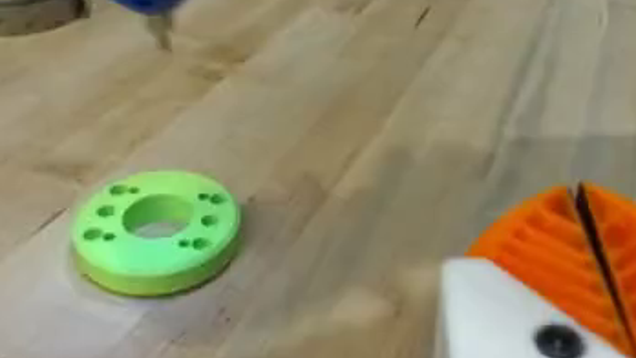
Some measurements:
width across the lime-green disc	8.7 cm.
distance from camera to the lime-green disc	39.2 cm.
